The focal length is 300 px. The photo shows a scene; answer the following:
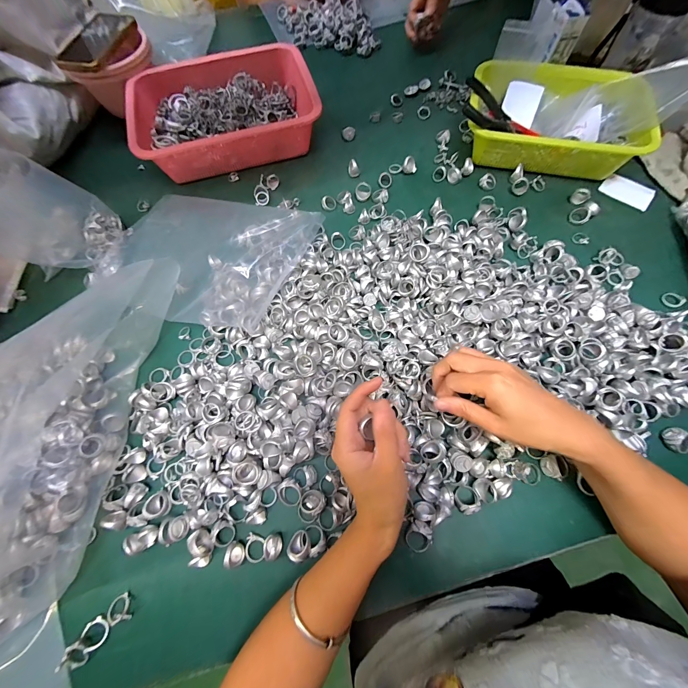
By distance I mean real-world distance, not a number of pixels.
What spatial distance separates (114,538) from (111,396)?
0.163 meters

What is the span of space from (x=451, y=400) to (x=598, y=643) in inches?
7.31

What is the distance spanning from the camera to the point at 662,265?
1.454 ft

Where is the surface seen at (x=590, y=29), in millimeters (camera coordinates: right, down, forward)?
(450, -573, 553)

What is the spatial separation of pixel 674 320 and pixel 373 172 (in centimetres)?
48.1

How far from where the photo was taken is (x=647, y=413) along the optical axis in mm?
349

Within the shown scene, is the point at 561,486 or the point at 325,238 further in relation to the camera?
the point at 325,238

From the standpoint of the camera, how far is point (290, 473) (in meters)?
0.344

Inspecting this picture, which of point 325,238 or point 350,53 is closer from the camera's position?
point 325,238

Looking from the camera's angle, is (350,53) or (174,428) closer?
(174,428)

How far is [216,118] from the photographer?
51.1 centimetres

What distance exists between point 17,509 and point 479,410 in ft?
1.537

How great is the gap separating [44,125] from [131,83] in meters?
0.158

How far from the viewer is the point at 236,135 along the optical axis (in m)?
0.499

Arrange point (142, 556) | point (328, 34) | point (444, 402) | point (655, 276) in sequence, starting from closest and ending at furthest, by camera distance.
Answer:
point (444, 402) < point (142, 556) < point (655, 276) < point (328, 34)

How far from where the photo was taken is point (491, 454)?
13.64 inches

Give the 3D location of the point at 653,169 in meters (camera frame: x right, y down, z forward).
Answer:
(0.517, -0.292, 0.508)

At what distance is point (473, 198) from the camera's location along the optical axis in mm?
508

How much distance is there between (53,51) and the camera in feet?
1.743

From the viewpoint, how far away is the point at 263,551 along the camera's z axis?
12.45 inches

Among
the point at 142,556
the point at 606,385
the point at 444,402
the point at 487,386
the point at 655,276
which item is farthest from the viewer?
the point at 655,276

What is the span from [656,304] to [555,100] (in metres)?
0.378

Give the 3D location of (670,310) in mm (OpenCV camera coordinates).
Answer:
(440, -45, 408)
